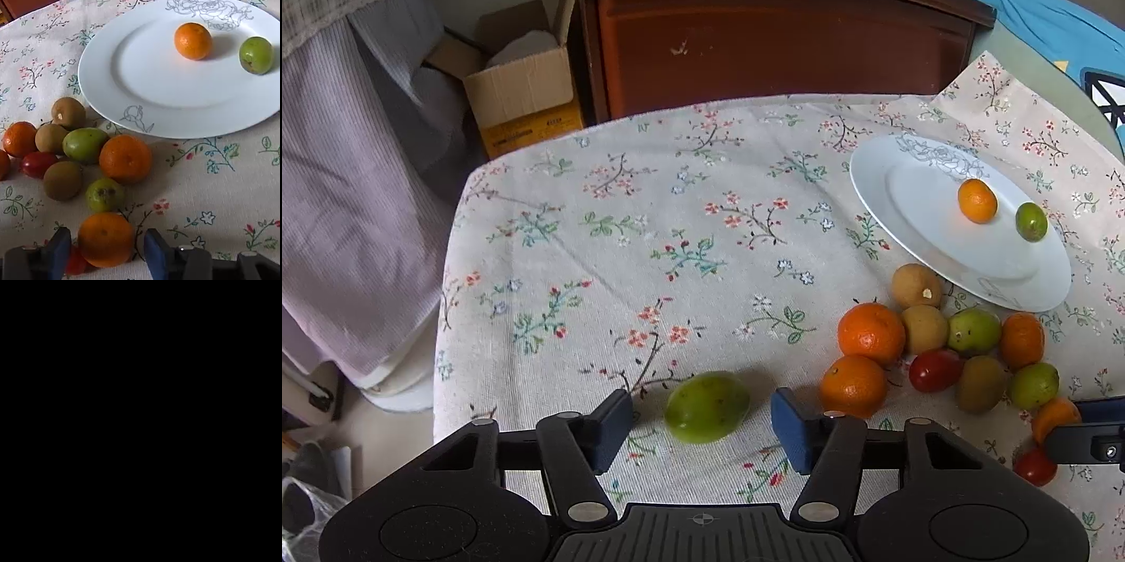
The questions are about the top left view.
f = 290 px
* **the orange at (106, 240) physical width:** 3 centimeters.
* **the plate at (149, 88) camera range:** 23 centimeters.
